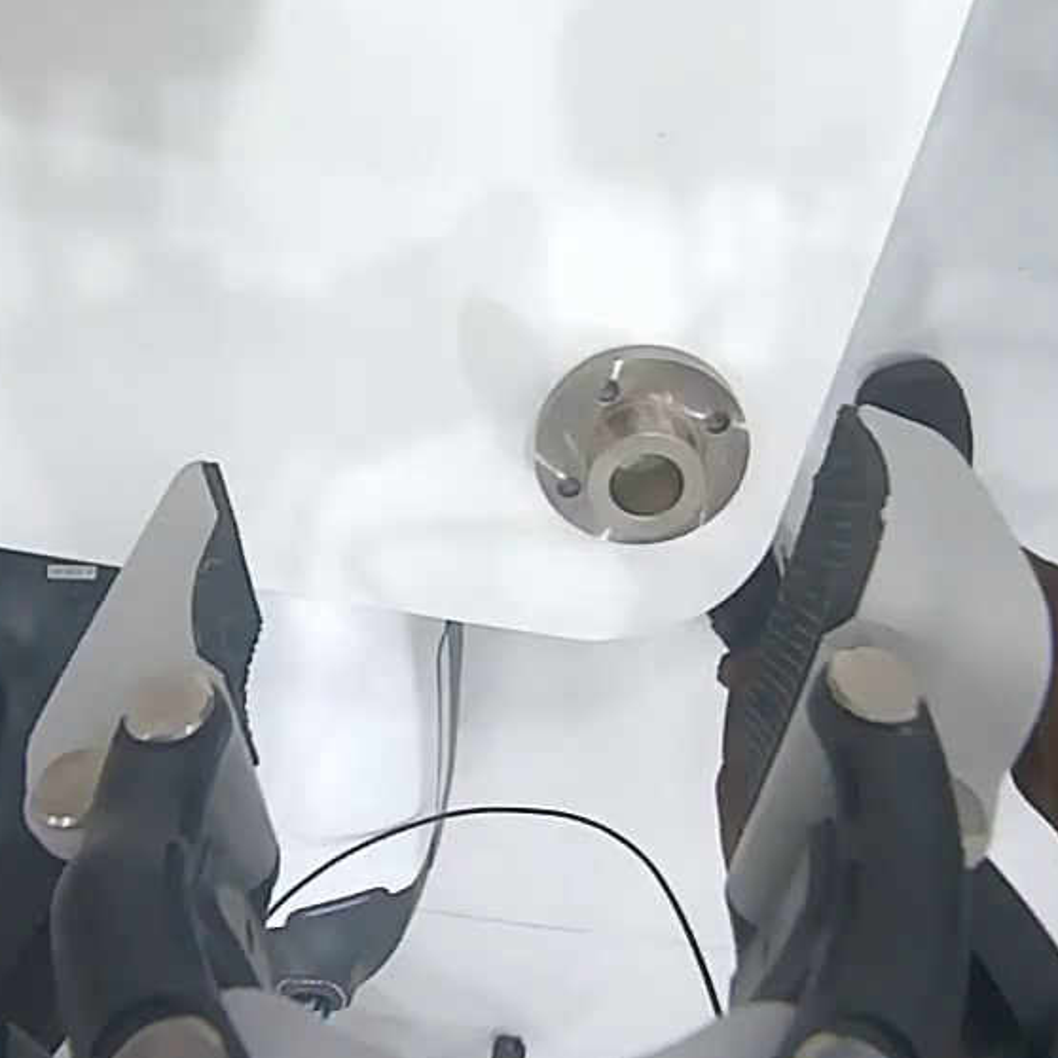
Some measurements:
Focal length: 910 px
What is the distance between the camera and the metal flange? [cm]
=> 22.3 cm
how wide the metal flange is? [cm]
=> 5.7 cm
